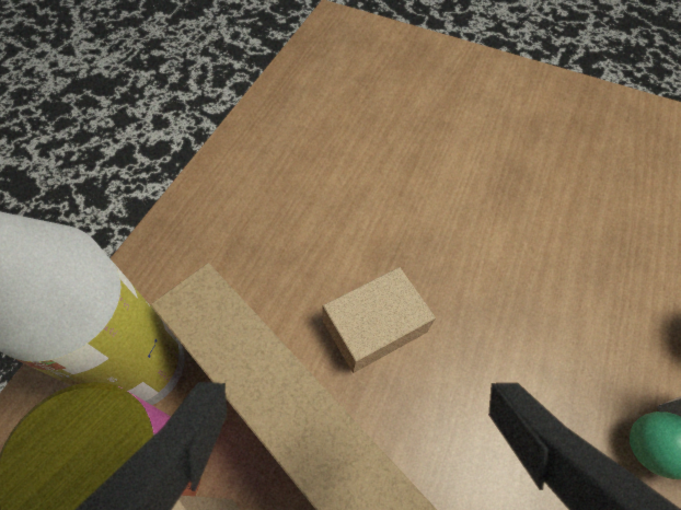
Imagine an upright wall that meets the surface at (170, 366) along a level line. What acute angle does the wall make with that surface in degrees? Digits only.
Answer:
0
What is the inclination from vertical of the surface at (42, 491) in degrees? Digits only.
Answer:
90
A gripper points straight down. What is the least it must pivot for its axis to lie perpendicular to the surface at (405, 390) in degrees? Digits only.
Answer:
0
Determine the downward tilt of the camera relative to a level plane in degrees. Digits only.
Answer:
60
